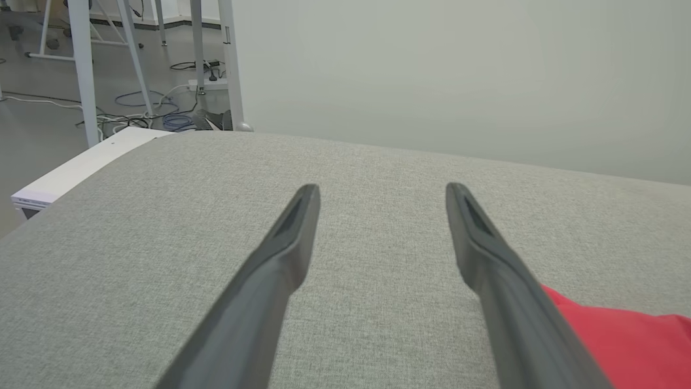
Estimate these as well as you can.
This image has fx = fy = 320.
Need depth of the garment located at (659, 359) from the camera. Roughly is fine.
20 centimeters
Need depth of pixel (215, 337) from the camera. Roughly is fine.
6 centimeters
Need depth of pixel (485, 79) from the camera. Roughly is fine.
60 centimeters
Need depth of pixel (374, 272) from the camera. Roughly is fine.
27 centimeters
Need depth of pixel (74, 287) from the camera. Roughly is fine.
25 centimeters
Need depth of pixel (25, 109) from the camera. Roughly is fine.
138 centimeters
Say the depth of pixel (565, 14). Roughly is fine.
51 centimeters
